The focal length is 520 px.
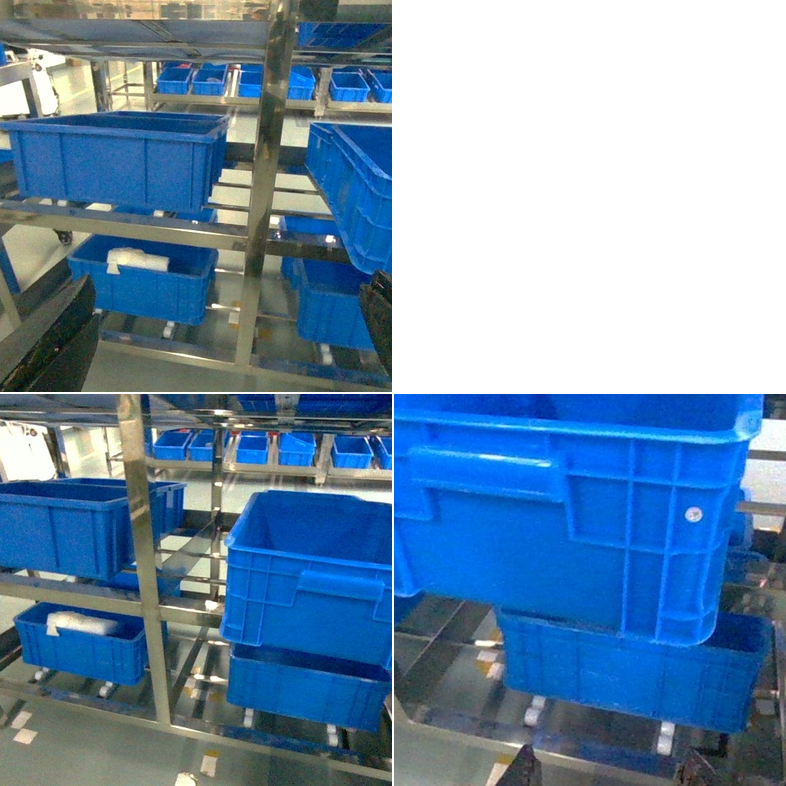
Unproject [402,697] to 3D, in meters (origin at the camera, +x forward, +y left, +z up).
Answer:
(0.843, 0.316, -0.180)

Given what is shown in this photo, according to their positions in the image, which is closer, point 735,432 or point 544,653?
point 735,432

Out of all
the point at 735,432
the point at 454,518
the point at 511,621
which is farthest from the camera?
the point at 511,621

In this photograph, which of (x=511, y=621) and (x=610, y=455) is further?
(x=511, y=621)

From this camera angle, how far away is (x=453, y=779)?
1057mm

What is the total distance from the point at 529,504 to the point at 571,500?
30 millimetres

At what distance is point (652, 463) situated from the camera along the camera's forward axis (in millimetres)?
322

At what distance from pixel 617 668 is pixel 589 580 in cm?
45.8

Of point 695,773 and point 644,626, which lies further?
point 644,626

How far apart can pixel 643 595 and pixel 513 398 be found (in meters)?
0.462

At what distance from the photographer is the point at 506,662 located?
89.3 cm

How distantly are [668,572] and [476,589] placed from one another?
0.531 ft

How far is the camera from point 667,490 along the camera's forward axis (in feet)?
1.091

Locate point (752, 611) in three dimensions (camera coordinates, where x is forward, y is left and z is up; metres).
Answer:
(0.499, -0.152, -0.021)

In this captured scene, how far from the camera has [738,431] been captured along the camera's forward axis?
0.316 metres

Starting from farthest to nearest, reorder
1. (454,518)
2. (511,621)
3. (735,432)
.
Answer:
1. (511,621)
2. (454,518)
3. (735,432)

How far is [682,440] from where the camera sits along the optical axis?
306mm

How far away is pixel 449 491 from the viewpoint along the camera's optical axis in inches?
14.72

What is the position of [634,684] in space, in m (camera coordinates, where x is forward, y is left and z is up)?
(0.839, -0.071, -0.154)

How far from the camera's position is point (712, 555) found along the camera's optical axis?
1.226 ft

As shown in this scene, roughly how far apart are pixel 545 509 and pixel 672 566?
0.095 meters

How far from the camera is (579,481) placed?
34.4 cm

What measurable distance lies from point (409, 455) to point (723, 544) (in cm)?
22.3
